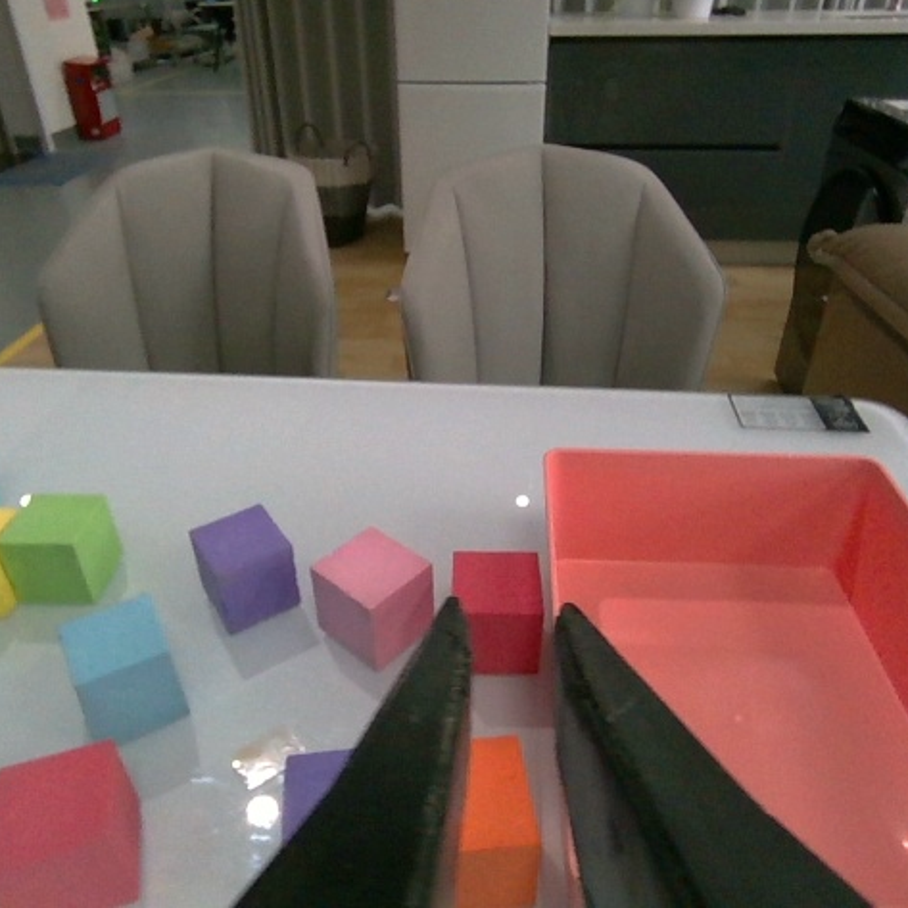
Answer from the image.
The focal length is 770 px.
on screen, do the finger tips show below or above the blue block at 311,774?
The finger tips appear above the blue block at 311,774 in the picture.

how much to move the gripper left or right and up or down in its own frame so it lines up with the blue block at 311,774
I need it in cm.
The gripper should go 7.9 cm to the left and 27.6 cm down.

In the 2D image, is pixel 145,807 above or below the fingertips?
Pixel 145,807 appears below the fingertips in the 2D image.

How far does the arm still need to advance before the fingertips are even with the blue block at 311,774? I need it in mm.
187 mm along the approach axis.

